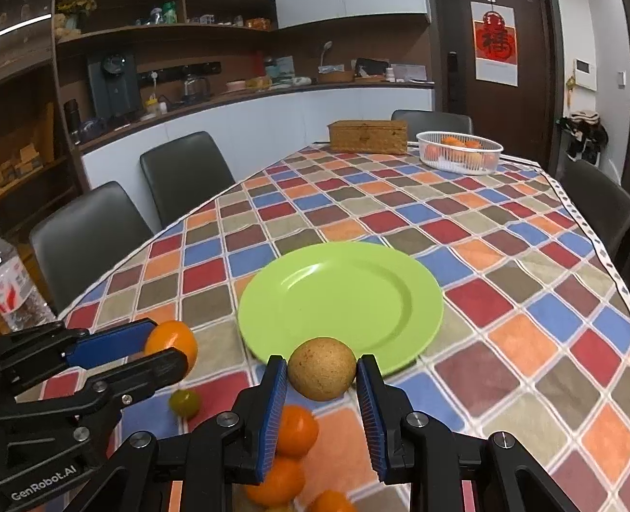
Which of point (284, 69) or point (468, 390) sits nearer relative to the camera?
point (468, 390)

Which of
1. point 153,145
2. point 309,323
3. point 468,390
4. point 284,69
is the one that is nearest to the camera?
point 468,390

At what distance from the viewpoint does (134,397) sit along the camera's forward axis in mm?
102

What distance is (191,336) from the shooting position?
5.78 inches

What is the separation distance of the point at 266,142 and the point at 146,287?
1411 millimetres

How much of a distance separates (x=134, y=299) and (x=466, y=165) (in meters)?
0.807

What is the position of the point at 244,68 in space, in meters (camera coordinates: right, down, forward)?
(-0.534, -1.437, 1.887)

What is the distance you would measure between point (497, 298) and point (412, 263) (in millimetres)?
116

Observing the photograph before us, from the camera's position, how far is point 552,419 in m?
0.166

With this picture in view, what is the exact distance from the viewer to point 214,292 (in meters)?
0.376

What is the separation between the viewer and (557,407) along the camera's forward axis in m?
0.174

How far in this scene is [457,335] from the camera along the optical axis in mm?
269

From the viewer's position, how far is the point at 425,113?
112.7 cm

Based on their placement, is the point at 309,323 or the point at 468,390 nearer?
the point at 468,390

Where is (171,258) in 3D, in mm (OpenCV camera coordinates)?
(-249, 1, 473)

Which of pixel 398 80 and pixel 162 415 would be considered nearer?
pixel 162 415

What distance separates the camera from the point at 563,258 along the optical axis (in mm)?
356

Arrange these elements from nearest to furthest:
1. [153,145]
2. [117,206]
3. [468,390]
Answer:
[468,390]
[117,206]
[153,145]

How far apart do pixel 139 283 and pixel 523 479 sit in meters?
0.504

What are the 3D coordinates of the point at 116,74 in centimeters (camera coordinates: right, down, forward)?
(-95.1, -90.1, 99.3)

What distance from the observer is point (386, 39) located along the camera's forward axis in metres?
1.663

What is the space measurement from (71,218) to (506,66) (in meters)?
2.628

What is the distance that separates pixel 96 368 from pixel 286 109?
72.68 inches
